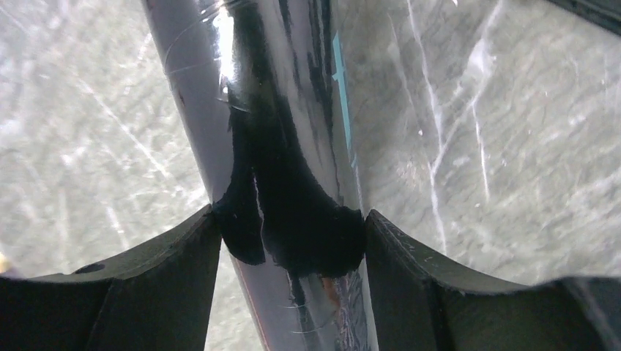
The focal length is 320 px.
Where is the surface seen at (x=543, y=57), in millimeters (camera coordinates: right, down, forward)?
(118, -61, 158)

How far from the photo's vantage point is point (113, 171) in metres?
0.224

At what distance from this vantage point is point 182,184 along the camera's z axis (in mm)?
219

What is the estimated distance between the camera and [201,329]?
112 millimetres

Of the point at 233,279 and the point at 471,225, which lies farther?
the point at 233,279

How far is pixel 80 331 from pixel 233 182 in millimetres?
64

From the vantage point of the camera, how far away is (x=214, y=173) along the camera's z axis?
11.6 centimetres

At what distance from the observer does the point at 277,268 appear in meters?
0.122

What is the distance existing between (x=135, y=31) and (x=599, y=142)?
0.269 m

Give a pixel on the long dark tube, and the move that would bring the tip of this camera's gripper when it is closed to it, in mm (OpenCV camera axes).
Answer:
(293,131), offset (1, -33, -44)

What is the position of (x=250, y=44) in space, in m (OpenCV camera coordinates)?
(-0.018, -0.040, 0.095)

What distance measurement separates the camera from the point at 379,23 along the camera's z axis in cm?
16.5

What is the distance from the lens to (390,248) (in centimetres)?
9.9

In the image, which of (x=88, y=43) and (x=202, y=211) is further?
(x=88, y=43)

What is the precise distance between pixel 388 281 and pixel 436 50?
0.412ft

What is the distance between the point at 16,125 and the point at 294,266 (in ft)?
0.787

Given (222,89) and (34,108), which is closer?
(222,89)

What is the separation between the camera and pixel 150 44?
18.8cm
